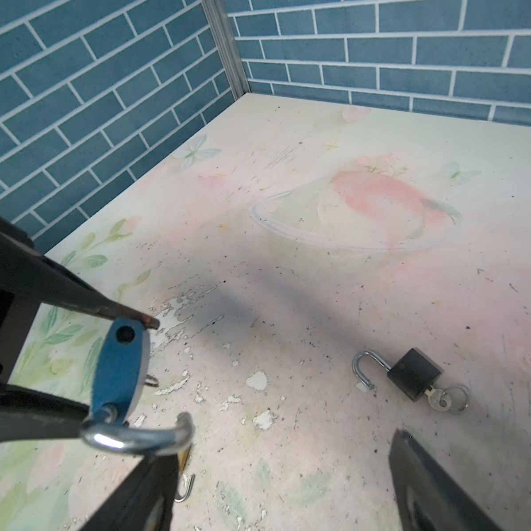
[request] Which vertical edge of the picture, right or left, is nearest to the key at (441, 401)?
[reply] right
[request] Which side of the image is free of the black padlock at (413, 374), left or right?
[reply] left
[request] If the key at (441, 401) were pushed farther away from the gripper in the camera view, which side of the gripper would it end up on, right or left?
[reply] right
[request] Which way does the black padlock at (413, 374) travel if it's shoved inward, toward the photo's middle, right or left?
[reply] left
